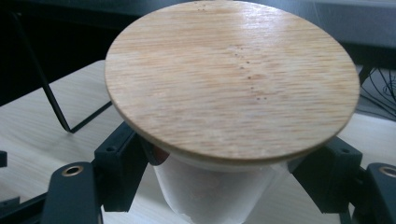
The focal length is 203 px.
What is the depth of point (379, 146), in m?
0.41
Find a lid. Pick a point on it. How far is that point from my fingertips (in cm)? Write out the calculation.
Where the fingertips would meet: pixel (213, 127), depth ≈ 11.2 cm
Lid: pixel (230, 77), depth ≈ 6.2 cm
Ahead = object depth − fingertip depth = 6.2 − 11.2 = -5.0 cm
Right of the fingertips ≈ 0.1 cm
Down from the fingertips ≈ -1.9 cm
Straight-line distance = √(ahead² + right² + down²) = √((-5.0)² + 0.1² + (-1.9)²) = 5.3 cm
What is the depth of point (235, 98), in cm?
5.6
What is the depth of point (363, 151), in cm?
39.6
